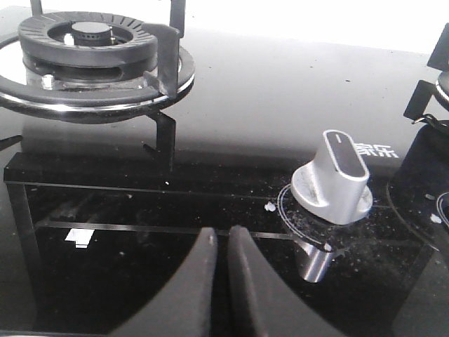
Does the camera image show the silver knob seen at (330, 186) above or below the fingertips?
above
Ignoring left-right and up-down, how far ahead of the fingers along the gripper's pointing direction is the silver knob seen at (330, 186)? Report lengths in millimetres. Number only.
56
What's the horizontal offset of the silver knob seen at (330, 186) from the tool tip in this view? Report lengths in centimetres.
right: 5.3
